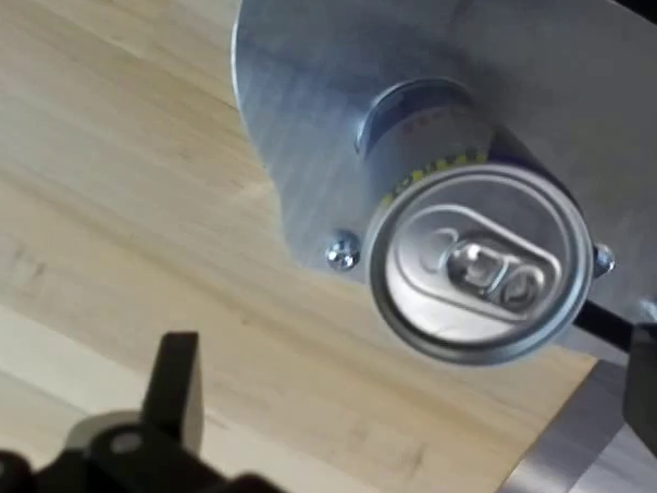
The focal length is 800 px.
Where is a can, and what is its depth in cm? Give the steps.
Pixel: (481, 253)
Endpoints: (370, 228), (581, 214)
Size in the image = sqrt((581 - 370)^2 + (228 - 214)^2) = 211 px
Real size ≈ 5.3 cm
Depth = focal length * real size / size in the image = 800 * 5.3 / 211 = 20.1 cm
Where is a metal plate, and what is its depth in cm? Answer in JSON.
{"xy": [360, 22], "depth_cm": 29.9}
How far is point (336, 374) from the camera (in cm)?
37.5
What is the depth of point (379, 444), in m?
0.386
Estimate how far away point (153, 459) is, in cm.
11.2
